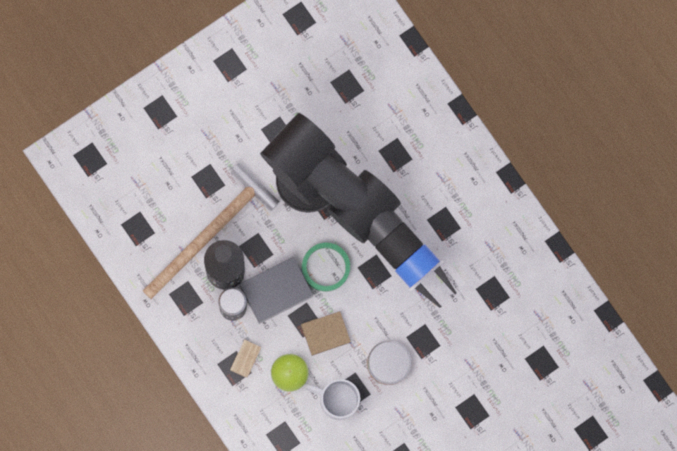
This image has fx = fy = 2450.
Tell me the distance between the block at (245, 359) and the can at (388, 362). Don't use digits. Answer: one foot
Tell me the distance between the box at (326, 333) and pixel (427, 202). Don't use digits. Answer: one foot
Tell me the distance between the mug at (337, 399) and pixel (21, 318). Don't use digits. Answer: four feet
Tell me the distance between pixel (357, 397) and pixel (394, 59). Don't use digits. Answer: two feet
Tell me the distance between pixel (37, 8) and pixel (344, 418). Don't use digits. Answer: five feet
